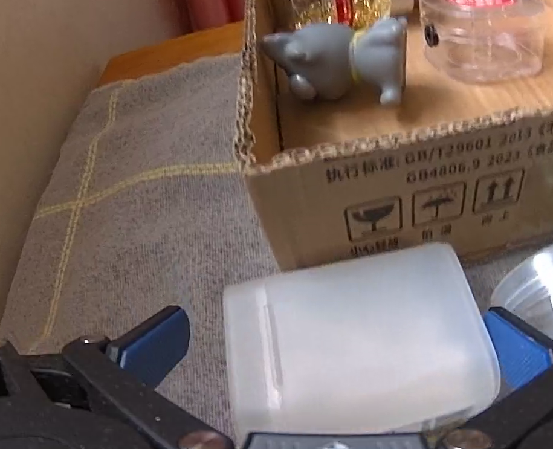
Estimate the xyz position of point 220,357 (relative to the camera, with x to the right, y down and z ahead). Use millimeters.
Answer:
(-25, 56, 184)

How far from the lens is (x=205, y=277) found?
0.686 feet

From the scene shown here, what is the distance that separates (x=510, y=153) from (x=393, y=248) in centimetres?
5.8

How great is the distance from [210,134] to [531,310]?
212 mm

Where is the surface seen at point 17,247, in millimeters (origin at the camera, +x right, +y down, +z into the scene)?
(-176, 17, 270)

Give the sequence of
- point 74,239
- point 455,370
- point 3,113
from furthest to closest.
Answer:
point 3,113
point 74,239
point 455,370

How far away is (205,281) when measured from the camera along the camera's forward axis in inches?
8.20

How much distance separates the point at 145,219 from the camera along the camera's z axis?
0.797ft

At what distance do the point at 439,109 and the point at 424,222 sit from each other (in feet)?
0.33

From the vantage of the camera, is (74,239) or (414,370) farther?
(74,239)

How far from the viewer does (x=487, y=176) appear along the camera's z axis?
5.69 inches

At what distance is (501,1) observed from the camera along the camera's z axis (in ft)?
0.73

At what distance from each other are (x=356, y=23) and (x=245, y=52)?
140 mm

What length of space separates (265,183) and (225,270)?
8.0 centimetres

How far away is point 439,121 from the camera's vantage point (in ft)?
0.74

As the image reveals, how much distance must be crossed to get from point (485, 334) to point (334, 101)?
0.16m

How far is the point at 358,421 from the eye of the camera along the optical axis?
0.12 meters

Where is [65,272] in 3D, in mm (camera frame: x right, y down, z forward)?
(-120, 28, 235)

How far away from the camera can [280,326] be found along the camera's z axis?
0.468 feet

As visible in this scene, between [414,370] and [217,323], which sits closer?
[414,370]

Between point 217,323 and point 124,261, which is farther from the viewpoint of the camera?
point 124,261

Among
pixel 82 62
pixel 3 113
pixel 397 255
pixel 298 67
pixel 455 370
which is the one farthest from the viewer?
pixel 82 62

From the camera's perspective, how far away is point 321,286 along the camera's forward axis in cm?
15.0
